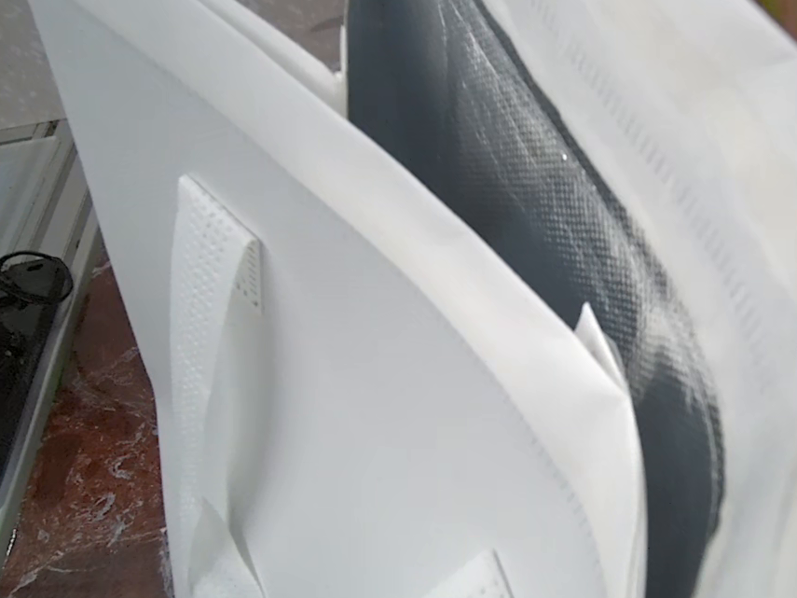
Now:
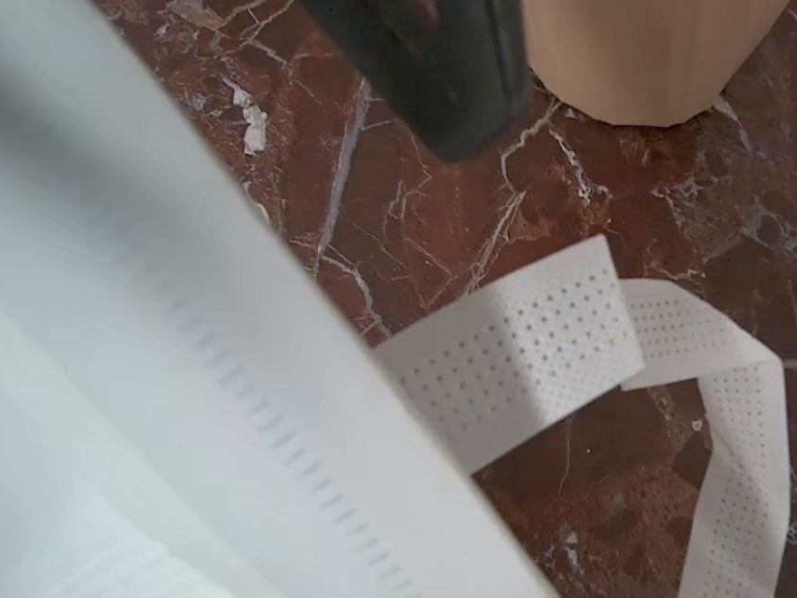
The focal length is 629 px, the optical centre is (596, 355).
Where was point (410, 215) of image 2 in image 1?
hidden
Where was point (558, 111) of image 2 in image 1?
hidden
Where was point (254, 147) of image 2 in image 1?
hidden
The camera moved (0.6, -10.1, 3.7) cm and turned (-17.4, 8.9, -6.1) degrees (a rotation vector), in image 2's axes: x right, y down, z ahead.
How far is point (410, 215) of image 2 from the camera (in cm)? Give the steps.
In image 1: hidden, so can't triangulate
Estimated depth ≈ 36.3 cm
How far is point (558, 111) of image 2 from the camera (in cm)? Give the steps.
In image 1: hidden, so can't triangulate
Estimated depth ≈ 40.6 cm
